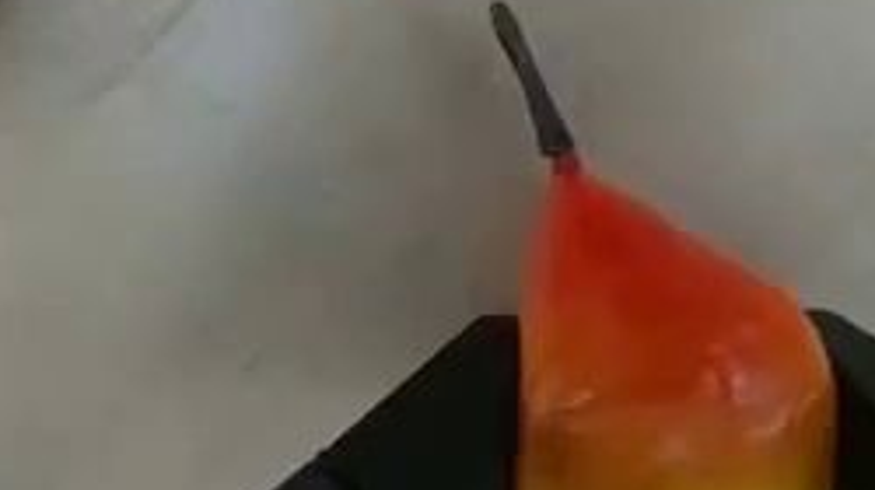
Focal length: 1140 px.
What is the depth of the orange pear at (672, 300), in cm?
9.3
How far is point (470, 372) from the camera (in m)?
0.090
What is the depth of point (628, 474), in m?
0.085
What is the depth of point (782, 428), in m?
0.085
